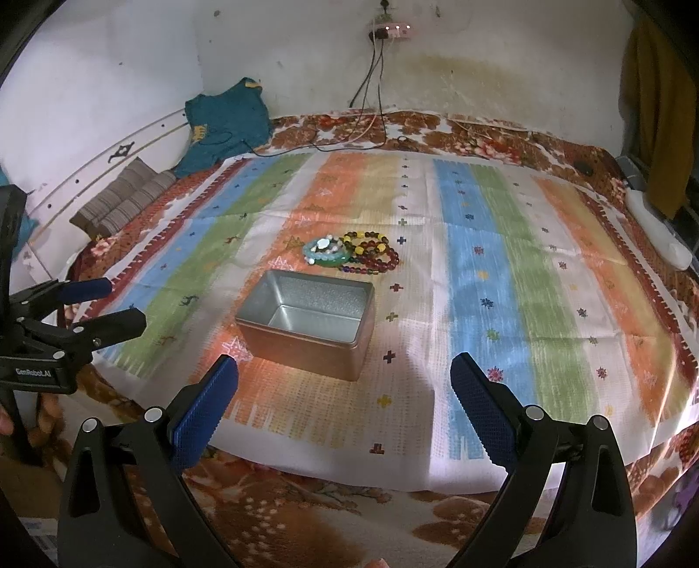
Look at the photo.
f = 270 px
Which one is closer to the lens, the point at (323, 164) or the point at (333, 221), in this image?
The closer one is the point at (333, 221).
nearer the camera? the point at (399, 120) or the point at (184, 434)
Looks like the point at (184, 434).
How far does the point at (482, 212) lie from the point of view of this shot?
Looks like 52.3 cm.
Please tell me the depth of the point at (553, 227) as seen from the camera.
48.3 cm from the camera.
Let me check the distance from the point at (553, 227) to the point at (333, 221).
Somewhere around 50.8 cm.
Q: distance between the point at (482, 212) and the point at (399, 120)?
My estimate is 65.1 cm.
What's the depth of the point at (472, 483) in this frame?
Maybe 17.5 cm.
